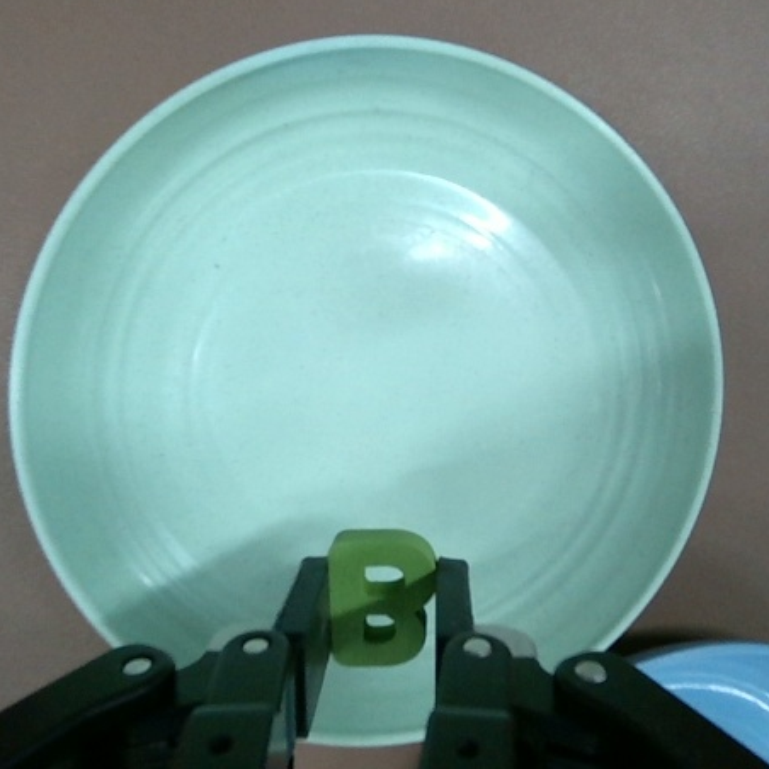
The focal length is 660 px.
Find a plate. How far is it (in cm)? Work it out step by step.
Location: (371, 284)
Edge pixels: (14, 349), (718, 349)
Span in the image = 718 - 14 = 704 px
Real span ≈ 19.3 cm
Depth = focal length * real span / span in the image = 660 * 19.3 / 704 = 18.1 cm
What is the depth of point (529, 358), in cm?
21.0
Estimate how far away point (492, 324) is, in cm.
20.7
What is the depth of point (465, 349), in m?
0.206
